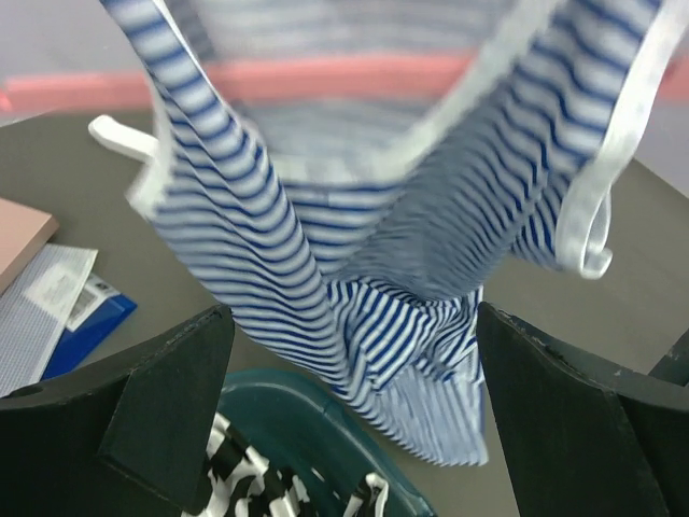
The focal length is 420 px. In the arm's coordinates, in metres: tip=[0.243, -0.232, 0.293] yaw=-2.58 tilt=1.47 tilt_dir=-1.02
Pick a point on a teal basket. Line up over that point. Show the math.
Teal basket: pixel (295, 424)
Where the gripper would land: (322, 436)
Error right in the image ≈ -0.021 m
Error up in the image ≈ 0.010 m
Image right, in the arm's axes = (cos(yaw), sin(yaw)) = (cos(-2.58), sin(-2.58)) = (-0.846, -0.533)
Image up, in the arm's axes = (-sin(yaw), cos(yaw)) = (0.533, -0.846)
Move = error right × image right + error up × image up = -0.021 × (-0.846, -0.533) + 0.010 × (0.533, -0.846) = (0.023, 0.003) m
New position = tip + move = (0.243, -0.232) + (0.023, 0.003) = (0.266, -0.229) m
Length of the move = √(0.023² + 0.003²) = 0.023 m
Lined up to begin with (within 0.02 m)? 0.023 ≥ 0.02, so no
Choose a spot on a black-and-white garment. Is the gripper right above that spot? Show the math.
Black-and-white garment: pixel (242, 487)
Where the gripper would land: (322, 436)
Error right in the image ≈ -0.053 m
Error up in the image ≈ -0.037 m
Image right, in the arm's axes = (cos(yaw), sin(yaw)) = (cos(-2.58), sin(-2.58)) = (-0.846, -0.533)
Image up, in the arm's axes = (-sin(yaw), cos(yaw)) = (0.533, -0.846)
Move = error right × image right + error up × image up = -0.053 × (-0.846, -0.533) + (-0.037) × (0.533, -0.846) = (0.025, 0.060) m
New position = tip + move = (0.243, -0.232) + (0.025, 0.060) = (0.268, -0.172) m
Length of the move = √(0.025² + 0.060²) = 0.065 m
Lined up (within 0.02 m)? 0.065 ≥ 0.02, so no
